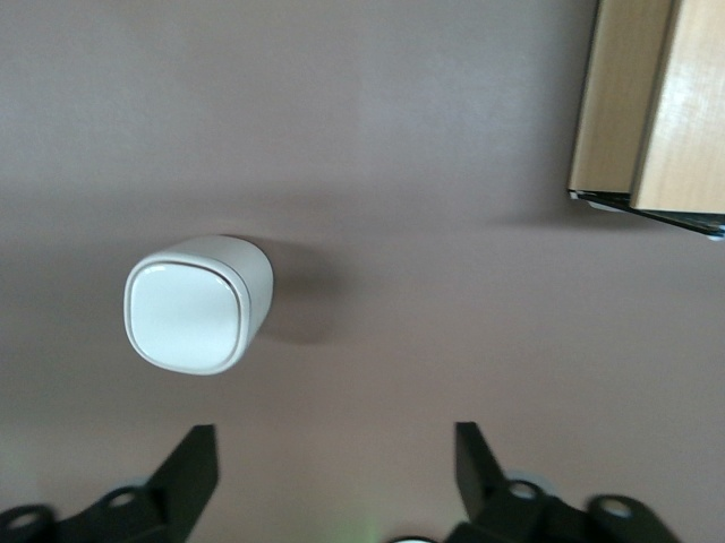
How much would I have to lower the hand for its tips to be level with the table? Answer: 16.0 inches.
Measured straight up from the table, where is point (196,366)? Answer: 5.5 inches.
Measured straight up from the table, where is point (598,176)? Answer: 1.3 inches.
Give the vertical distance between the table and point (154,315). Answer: 5.4 inches.
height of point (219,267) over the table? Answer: 5.0 inches.
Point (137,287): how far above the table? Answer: 5.4 inches.
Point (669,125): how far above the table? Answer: 6.3 inches.
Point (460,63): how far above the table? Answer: 0.0 inches.
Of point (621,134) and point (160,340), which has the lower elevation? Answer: Point (621,134).
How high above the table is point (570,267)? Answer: 0.0 inches.
